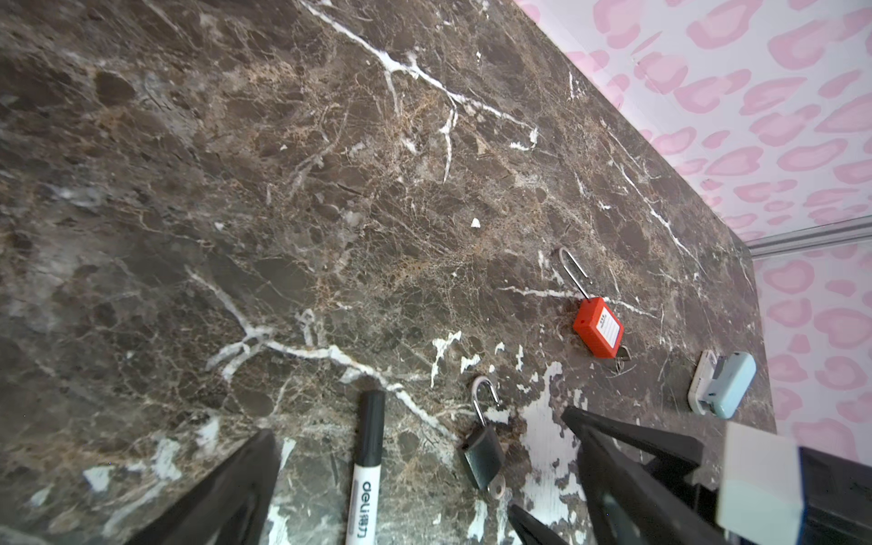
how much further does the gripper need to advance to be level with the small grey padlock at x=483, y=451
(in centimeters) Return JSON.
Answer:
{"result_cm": 8.1}
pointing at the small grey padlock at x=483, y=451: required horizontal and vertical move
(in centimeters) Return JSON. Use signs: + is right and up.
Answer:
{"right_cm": 4.5, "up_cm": -11.9}
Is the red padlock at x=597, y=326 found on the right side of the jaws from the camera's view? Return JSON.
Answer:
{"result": true}
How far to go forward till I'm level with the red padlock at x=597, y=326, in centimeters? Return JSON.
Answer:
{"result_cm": 18.3}
